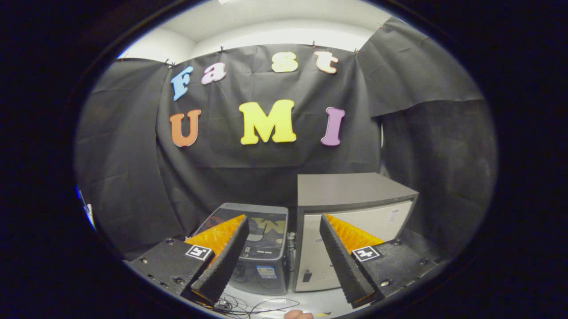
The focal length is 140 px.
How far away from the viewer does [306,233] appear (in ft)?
1.029

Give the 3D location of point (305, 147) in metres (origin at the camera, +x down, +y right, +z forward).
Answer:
(-0.097, 0.113, 0.902)

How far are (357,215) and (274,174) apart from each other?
687 mm

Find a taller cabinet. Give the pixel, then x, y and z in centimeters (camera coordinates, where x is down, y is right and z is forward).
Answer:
(350, 192), at (10.3, 17.6, 36.5)

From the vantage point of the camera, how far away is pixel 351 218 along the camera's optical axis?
30.4cm

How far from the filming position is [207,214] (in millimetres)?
1010

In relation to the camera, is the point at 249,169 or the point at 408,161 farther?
the point at 249,169

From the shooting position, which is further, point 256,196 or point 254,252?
point 256,196

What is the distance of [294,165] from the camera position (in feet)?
3.029

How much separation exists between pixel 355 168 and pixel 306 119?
0.504 meters

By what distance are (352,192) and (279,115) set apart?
691 mm

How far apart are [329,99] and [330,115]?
13.5 cm

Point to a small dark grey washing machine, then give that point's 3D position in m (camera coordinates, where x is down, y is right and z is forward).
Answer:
(265, 259), at (0.377, -0.075, 0.360)

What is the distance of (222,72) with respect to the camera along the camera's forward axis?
78.3 cm

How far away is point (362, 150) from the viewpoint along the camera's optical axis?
87.8 centimetres

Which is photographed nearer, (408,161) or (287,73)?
(408,161)

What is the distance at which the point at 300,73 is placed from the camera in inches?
31.74

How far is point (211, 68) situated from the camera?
77.0cm

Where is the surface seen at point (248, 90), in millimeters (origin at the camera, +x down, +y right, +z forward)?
(-545, -267, 820)
